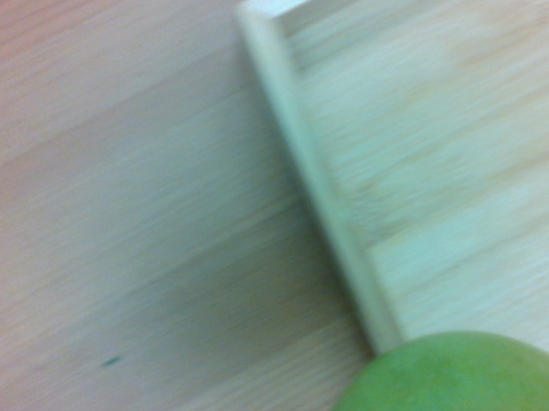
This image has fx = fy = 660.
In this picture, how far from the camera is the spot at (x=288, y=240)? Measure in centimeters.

20.4

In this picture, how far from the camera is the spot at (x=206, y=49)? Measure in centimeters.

20.4

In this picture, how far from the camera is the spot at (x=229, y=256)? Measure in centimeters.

20.2

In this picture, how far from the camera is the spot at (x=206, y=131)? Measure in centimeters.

20.3

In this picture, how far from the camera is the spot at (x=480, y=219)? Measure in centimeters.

20.5

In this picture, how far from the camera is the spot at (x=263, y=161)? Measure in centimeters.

20.4

